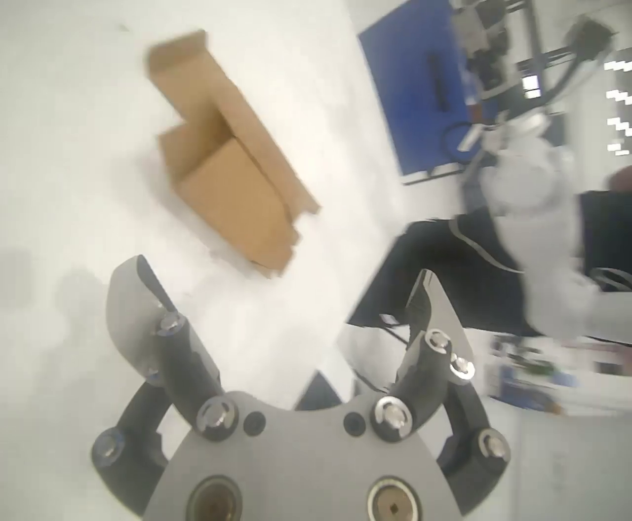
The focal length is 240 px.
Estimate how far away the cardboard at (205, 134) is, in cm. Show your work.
Actual size ≈ 22.8 cm
Endpoints: (150, 49), (288, 261)
Size in pixels = √((288 − 150)² + (261 − 49)²) = 253 px
Distance = focal length × actual size / size in pixels = 240 × 22.8 / 253 = 21.6 cm
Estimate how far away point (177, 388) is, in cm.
6.8
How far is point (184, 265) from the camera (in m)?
0.207
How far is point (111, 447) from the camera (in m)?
0.060
